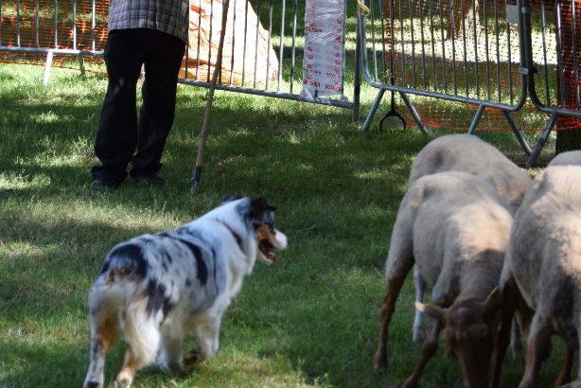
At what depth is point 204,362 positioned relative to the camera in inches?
232

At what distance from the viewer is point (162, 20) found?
8816 millimetres

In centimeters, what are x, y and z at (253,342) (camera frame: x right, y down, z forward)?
(-20, 78, 621)

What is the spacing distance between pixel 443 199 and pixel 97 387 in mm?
1949

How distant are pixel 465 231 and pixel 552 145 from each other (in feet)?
20.1

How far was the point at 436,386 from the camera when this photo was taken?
5.67m

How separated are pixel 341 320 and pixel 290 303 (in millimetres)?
383

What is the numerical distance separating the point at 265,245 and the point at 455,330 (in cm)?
135

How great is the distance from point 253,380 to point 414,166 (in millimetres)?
1865

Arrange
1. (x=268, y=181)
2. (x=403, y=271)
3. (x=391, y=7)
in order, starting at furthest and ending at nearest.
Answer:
(x=391, y=7) → (x=268, y=181) → (x=403, y=271)

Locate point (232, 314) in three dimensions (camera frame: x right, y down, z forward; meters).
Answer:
(-0.33, 0.68, 6.61)

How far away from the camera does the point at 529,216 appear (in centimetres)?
530

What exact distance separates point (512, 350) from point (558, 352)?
0.86 ft

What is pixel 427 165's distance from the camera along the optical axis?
6849 millimetres

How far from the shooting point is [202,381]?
5690 mm

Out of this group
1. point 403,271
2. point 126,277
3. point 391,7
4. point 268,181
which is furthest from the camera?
point 391,7

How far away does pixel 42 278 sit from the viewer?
23.3 feet

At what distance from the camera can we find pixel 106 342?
529 cm

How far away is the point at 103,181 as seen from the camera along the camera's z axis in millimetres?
9066

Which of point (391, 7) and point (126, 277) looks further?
point (391, 7)

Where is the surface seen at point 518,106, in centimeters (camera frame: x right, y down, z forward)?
(201, -77, 1026)

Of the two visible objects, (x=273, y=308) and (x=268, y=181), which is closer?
(x=273, y=308)

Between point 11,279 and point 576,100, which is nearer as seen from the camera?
point 11,279
